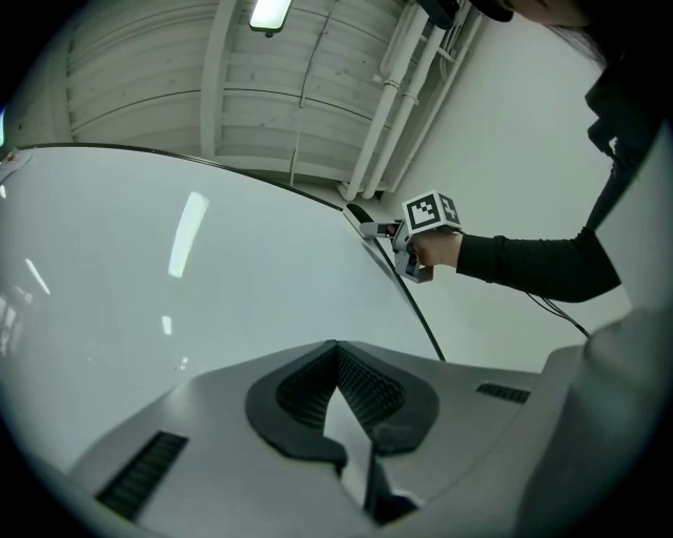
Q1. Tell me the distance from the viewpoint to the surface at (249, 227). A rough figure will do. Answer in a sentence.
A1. The picture puts the surface at (249, 227) at a depth of 8 inches.

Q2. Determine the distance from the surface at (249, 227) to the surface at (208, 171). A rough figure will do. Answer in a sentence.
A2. A string stretched from the surface at (249, 227) to the surface at (208, 171) would measure 7 inches.

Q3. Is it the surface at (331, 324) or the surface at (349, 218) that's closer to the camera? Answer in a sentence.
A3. Between the surface at (331, 324) and the surface at (349, 218), the one more in the foreground is the surface at (331, 324).

